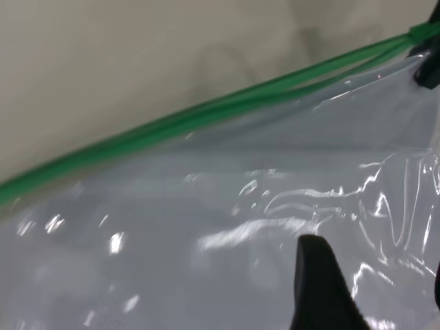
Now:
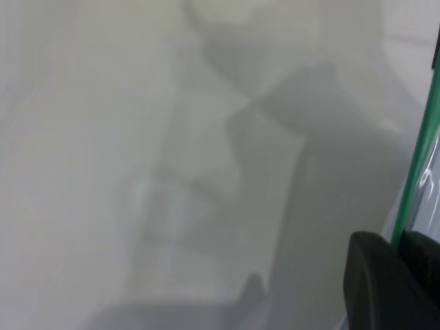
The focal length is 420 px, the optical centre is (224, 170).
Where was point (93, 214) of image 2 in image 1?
[163, 49]
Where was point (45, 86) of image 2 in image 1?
out of view
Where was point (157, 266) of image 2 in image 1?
[193, 101]
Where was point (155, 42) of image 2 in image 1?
out of view
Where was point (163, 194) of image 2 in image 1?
[214, 57]
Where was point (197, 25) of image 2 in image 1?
out of view
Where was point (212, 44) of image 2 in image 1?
out of view
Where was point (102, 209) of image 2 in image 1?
[170, 48]
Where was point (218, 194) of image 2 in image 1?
[251, 72]
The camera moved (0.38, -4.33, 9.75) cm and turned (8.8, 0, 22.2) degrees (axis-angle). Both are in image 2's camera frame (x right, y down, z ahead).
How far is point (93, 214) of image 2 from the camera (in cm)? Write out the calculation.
Match in image 1: (163, 49)
Lens distortion: small
Without the rotation = (163, 49) rotated by (-8.8, 0, -22.2) degrees = (137, 146)
Parallax in y = 146 - 214 = -68 px
Pixels from centre = 146 - 170 = -24 px
Depth = (focal length * move down - pixels from centre * move ahead) / parallax = (420 * (-4.33) - (-24) * 9.75) / (-68) = (-1818.6 - (-234)) / (-68) = -1584.6 / (-68) = 23.3 cm
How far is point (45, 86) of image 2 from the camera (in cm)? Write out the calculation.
Match in image 1: out of view, so can't triangulate
Depth ≈ 25.7 cm
